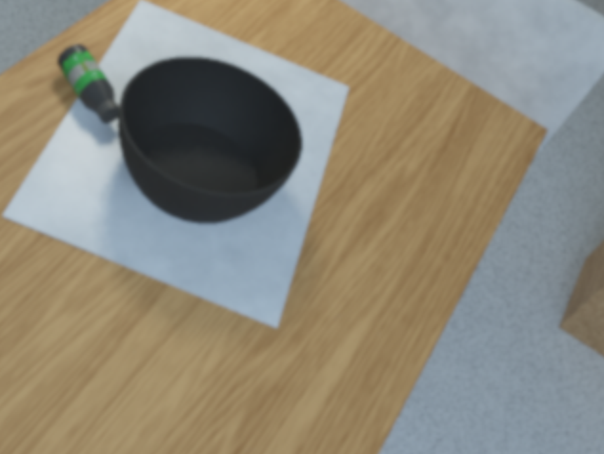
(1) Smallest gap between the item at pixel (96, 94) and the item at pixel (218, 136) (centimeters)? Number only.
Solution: 2
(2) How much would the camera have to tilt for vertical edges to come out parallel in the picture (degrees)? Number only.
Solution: 48
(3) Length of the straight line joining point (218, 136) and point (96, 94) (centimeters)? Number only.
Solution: 18
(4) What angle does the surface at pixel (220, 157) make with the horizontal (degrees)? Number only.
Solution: 0
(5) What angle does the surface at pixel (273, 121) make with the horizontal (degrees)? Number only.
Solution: 77
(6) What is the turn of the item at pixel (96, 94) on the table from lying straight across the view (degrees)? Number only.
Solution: 54
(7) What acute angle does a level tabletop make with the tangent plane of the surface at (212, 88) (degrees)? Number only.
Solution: 74
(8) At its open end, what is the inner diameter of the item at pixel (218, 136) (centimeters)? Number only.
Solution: 22
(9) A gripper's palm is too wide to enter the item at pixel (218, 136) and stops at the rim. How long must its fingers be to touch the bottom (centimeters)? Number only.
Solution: 9
